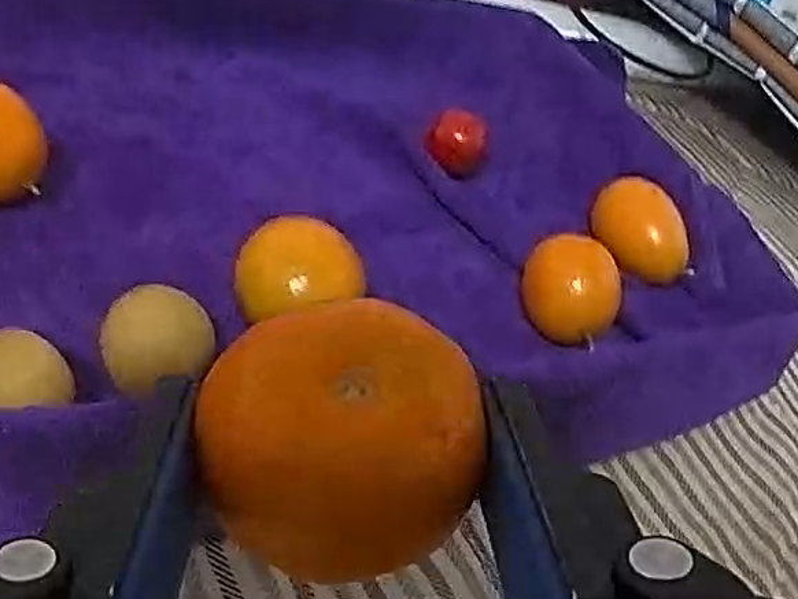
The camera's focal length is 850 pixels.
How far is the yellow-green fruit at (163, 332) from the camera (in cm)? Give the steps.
Physical span: about 2.6 cm
Opposite edges: (102, 356), (208, 315)
Span in the image = sqrt((208 - 102)^2 + (356 - 315)^2) = 114 px
Distance = focal length * physical span / span in the image = 850 * 2.6 / 114 = 19.4 cm
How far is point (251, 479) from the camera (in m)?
0.10
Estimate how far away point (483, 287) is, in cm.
26.7
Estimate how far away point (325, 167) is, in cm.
29.1
